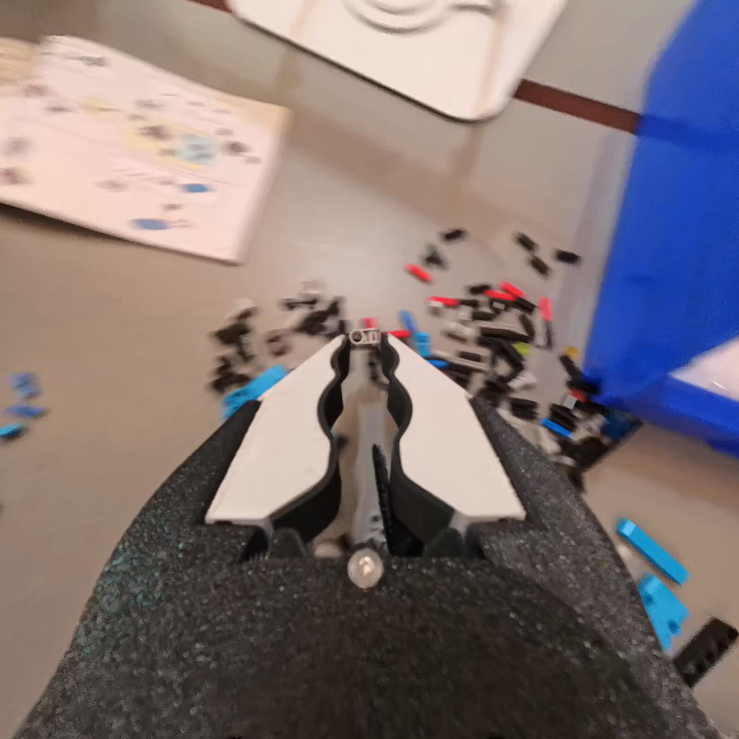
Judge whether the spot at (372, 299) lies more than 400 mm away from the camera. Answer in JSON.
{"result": false}
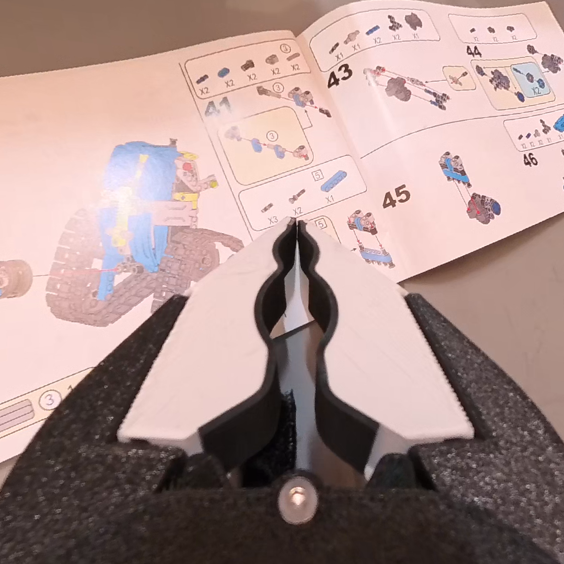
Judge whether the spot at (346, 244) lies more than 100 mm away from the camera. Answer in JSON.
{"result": true}
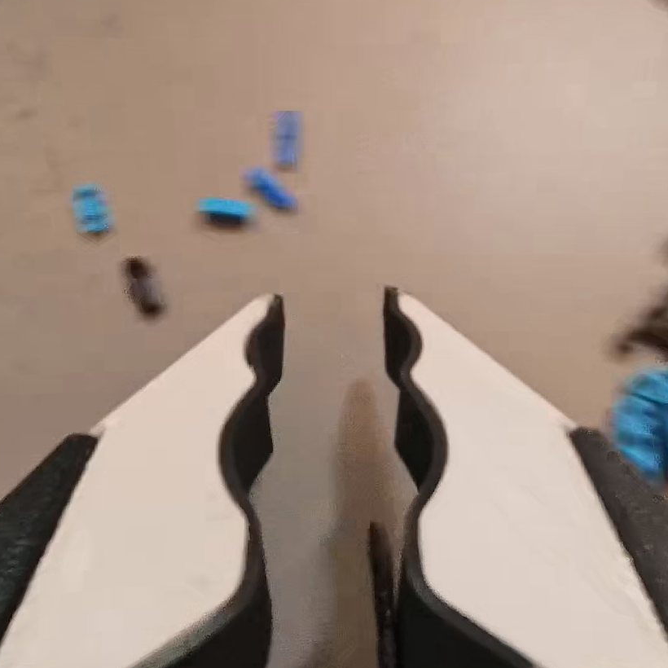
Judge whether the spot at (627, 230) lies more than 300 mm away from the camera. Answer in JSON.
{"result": false}
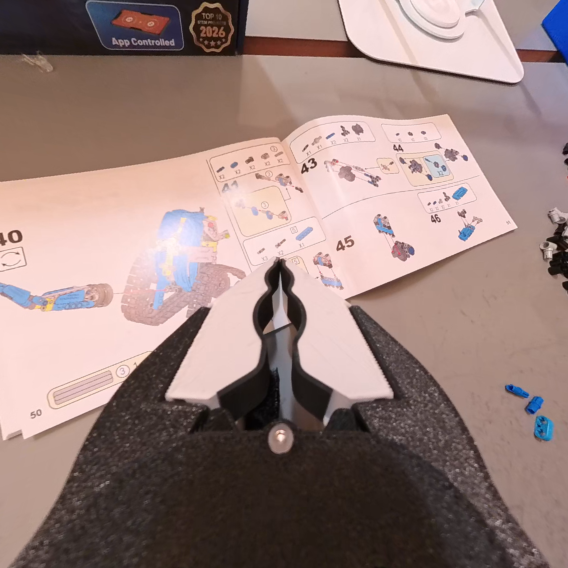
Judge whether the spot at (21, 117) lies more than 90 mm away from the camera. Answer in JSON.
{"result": true}
